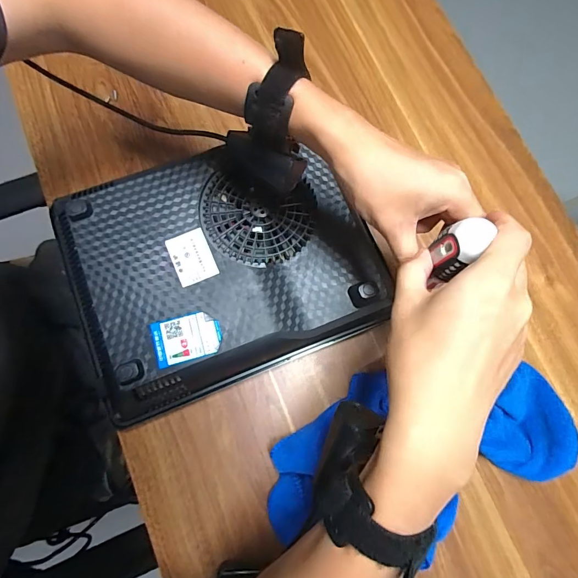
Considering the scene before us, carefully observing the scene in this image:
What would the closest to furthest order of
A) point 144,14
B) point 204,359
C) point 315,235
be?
1. point 144,14
2. point 204,359
3. point 315,235

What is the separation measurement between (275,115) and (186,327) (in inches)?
8.43

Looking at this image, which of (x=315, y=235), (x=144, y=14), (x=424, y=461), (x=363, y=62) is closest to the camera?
(x=424, y=461)

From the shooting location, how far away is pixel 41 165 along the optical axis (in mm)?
468

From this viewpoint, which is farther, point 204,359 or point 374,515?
point 204,359

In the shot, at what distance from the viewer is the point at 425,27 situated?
1.709 ft

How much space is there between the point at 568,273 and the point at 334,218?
302mm

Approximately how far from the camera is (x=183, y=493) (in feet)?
1.256

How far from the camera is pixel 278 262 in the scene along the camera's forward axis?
39.8cm

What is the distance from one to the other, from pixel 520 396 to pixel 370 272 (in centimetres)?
20.4

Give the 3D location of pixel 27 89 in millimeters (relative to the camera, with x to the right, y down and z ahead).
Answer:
(-349, -266, 490)

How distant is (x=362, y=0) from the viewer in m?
0.534

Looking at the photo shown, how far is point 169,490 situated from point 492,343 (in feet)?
1.145

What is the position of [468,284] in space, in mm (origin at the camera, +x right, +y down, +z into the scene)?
(100, -2, 205)

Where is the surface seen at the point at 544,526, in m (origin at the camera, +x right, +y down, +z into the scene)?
(0.271, 0.251, 0.389)

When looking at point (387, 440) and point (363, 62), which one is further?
point (363, 62)

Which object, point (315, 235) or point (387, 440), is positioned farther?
point (315, 235)

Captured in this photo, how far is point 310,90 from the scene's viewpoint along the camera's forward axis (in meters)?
0.264

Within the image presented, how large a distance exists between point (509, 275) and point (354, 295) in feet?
0.632

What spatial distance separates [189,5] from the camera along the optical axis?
0.260 meters

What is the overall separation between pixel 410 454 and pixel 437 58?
536 mm

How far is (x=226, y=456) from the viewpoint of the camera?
0.389m

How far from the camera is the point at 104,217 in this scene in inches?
15.51
